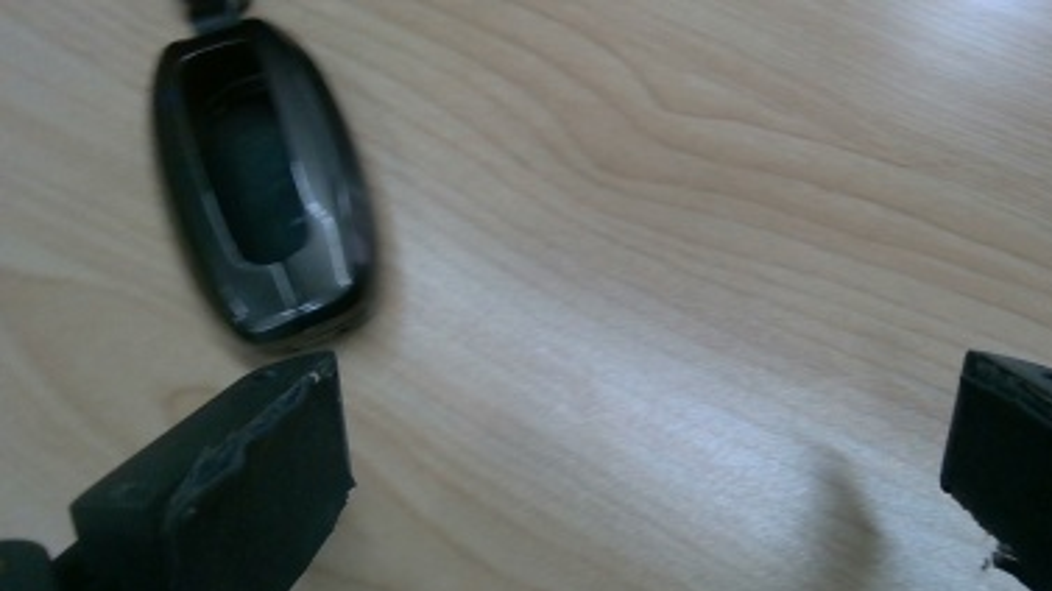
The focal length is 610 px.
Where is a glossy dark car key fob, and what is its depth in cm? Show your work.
Location: (263, 188)
Opposite edges: (170, 200), (350, 140)
Apparent span = sqrt((350 - 170)**2 + (200 - 140)**2) = 190 px
True span ~ 3.8 cm
Depth = focal length * true span / apparent span = 610 * 3.8 / 190 = 12.2 cm
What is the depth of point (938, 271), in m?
0.133
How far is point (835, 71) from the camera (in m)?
0.159
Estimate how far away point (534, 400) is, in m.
0.121
